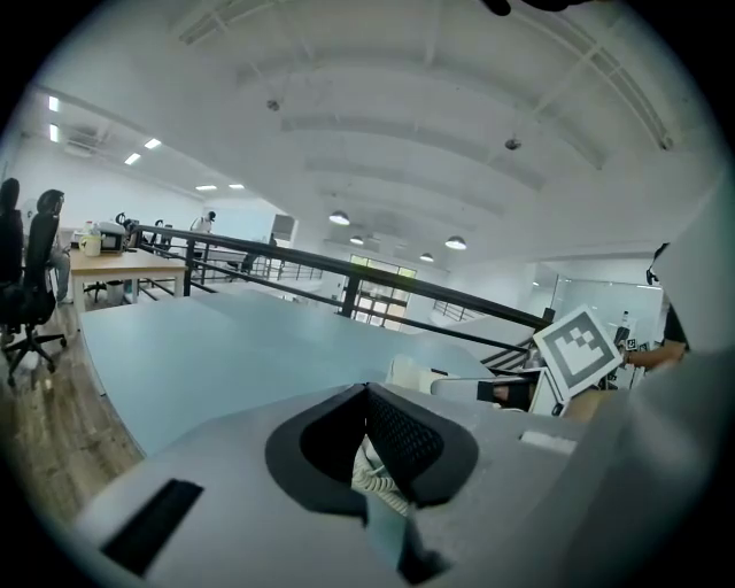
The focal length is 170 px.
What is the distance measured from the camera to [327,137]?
2932mm

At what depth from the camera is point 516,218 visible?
11.682 feet

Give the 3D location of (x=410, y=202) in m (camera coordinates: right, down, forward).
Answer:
(1.262, -2.747, 4.755)

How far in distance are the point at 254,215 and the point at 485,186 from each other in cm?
690.4

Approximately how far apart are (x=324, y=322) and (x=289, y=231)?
5944 mm

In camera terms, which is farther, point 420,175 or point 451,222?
point 451,222

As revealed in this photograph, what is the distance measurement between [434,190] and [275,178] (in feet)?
13.237

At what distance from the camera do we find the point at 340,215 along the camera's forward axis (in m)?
4.124

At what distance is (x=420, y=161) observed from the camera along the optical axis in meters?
3.133

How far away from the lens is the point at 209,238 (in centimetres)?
101.2

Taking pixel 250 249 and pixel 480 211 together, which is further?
pixel 480 211

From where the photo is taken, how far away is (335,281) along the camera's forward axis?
875.2 centimetres

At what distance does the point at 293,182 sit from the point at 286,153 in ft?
2.902

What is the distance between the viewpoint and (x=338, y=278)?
28.677ft

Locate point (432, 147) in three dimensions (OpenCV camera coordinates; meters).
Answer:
(1.233, -2.835, 2.639)

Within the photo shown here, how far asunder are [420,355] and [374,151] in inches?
167.18

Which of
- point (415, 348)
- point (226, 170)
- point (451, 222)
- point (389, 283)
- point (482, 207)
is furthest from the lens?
point (451, 222)

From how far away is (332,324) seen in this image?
2.443 feet

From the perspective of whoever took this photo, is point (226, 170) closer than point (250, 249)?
No

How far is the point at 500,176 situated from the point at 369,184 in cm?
330.5

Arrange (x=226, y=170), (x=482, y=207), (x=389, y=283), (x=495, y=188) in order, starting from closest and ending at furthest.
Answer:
(x=389, y=283) < (x=226, y=170) < (x=495, y=188) < (x=482, y=207)

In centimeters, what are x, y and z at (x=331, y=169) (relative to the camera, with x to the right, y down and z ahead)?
(-102.3, -347.2, 414.6)

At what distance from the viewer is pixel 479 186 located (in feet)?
10.502
